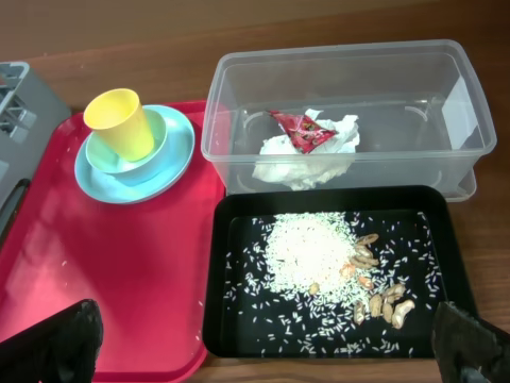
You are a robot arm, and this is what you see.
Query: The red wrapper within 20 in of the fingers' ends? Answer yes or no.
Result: yes
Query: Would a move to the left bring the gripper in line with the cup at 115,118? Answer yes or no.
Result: yes
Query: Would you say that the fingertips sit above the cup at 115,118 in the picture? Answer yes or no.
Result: No.
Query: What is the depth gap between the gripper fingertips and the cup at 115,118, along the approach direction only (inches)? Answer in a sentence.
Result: Along the gripper's pointing direction, the cup at 115,118 lies ahead of the fingertips by 15.5 in.
